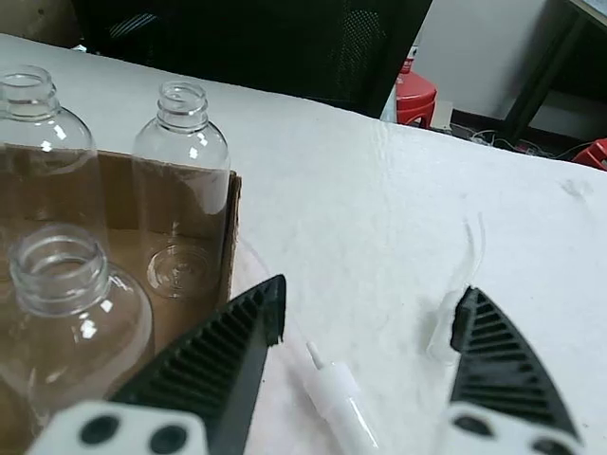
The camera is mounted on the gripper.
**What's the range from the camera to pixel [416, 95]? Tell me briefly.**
Somewhere near 124.2 cm.

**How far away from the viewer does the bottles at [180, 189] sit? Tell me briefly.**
Close to 17.9 cm.

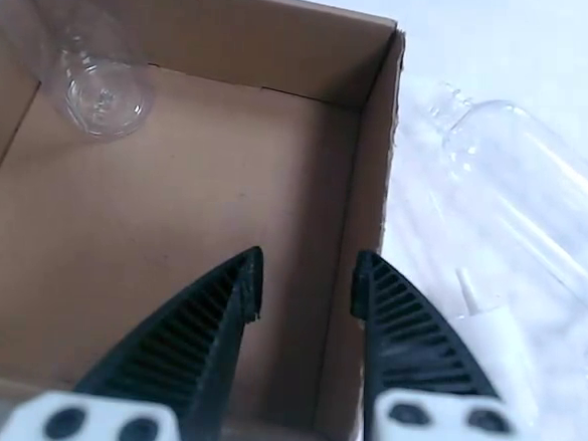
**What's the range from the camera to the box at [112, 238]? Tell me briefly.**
Somewhere near 18.9 cm.

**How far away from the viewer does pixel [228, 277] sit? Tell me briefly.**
Close to 12.3 cm.

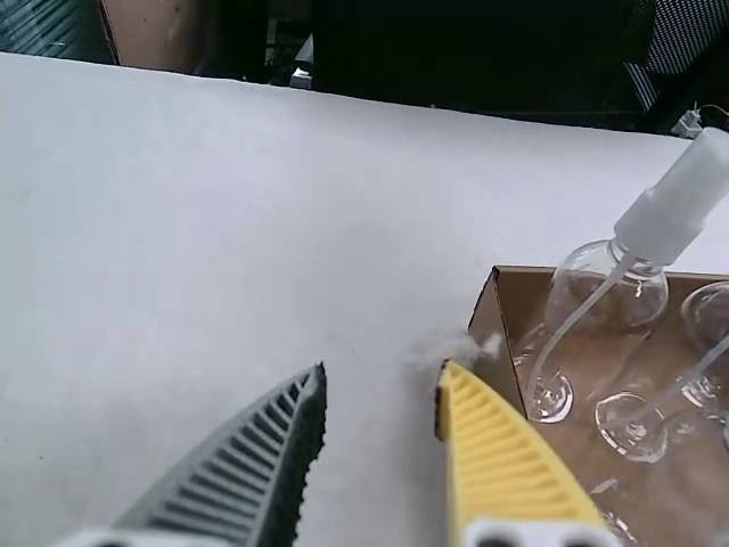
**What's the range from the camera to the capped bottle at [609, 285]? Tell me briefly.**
Somewhere near 19.2 cm.

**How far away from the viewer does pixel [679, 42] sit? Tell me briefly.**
Close to 51.2 cm.

